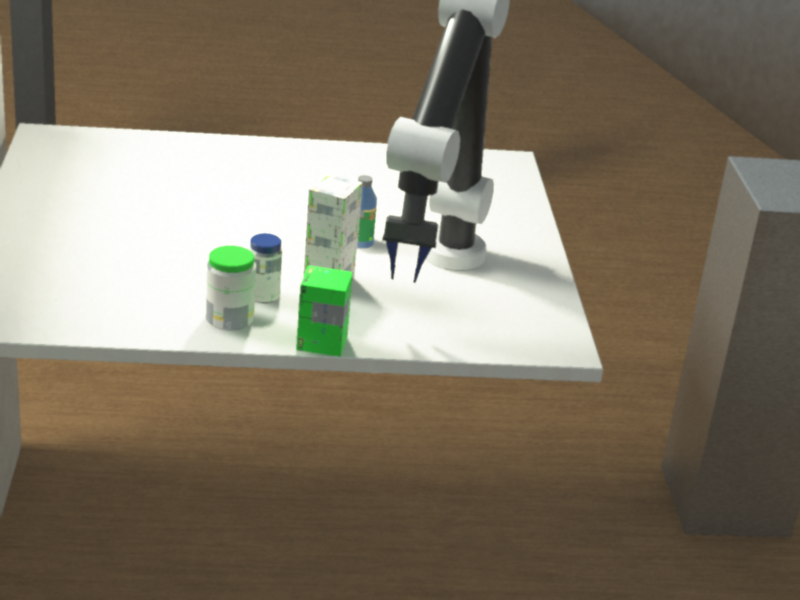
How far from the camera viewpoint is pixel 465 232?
9.246 feet

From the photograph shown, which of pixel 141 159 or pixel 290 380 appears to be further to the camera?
pixel 290 380

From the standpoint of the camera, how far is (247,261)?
2.523m

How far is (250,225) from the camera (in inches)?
115.09

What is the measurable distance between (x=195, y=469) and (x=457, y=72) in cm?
155.0

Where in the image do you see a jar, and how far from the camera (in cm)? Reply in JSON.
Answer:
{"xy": [267, 266], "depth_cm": 261.9}

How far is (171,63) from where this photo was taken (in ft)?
19.775

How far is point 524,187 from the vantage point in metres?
3.189

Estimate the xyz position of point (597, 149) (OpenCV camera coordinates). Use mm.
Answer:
(760, -579, 5636)

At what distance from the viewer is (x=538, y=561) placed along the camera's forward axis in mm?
3476

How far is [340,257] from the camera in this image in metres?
2.668

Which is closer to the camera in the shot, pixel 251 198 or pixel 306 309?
pixel 306 309

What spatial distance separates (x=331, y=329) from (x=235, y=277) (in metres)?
0.188

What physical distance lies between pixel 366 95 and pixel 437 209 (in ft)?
10.438

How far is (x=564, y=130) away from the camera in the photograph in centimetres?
577.1

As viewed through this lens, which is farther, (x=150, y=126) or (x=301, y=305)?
(x=150, y=126)

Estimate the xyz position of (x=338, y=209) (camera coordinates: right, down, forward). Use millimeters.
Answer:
(-110, -162, 2624)

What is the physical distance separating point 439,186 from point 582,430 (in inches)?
54.40
